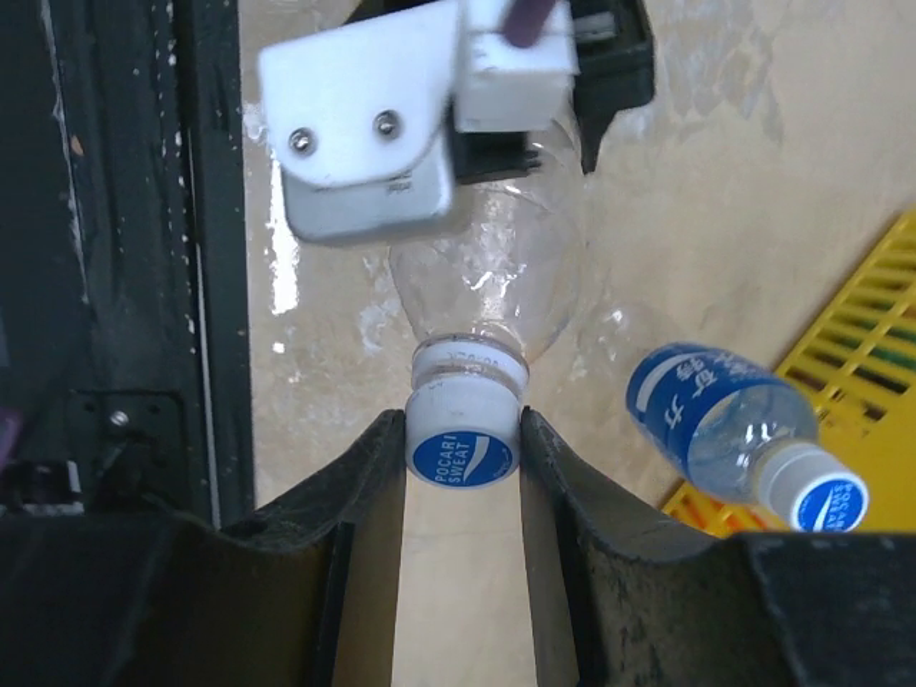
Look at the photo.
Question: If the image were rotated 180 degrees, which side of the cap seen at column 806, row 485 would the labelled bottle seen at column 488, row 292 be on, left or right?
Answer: Right.

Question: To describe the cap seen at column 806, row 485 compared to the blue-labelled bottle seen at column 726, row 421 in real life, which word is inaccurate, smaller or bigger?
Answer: Bigger.

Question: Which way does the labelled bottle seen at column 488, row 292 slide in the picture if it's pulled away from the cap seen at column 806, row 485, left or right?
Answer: Left.

